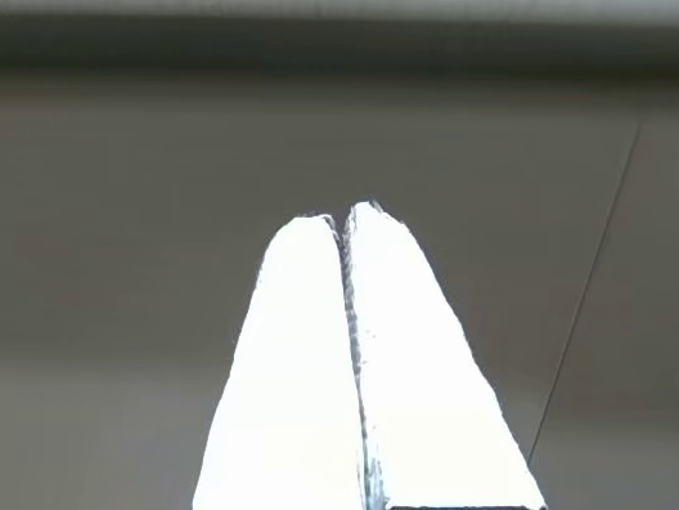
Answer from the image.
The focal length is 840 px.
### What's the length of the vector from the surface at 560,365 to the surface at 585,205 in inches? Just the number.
2.9

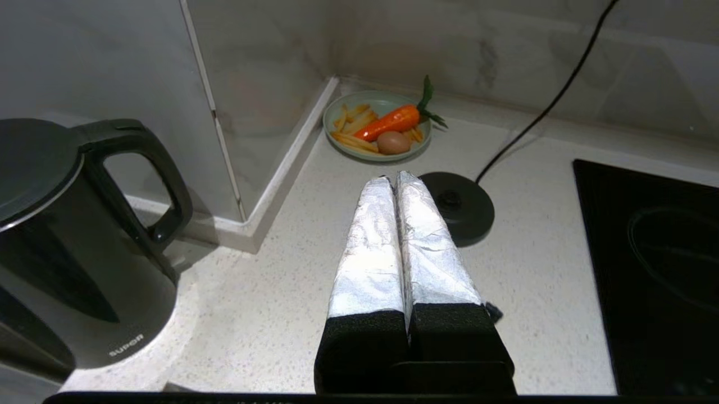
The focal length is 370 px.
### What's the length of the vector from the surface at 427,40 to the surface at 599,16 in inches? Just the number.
10.4

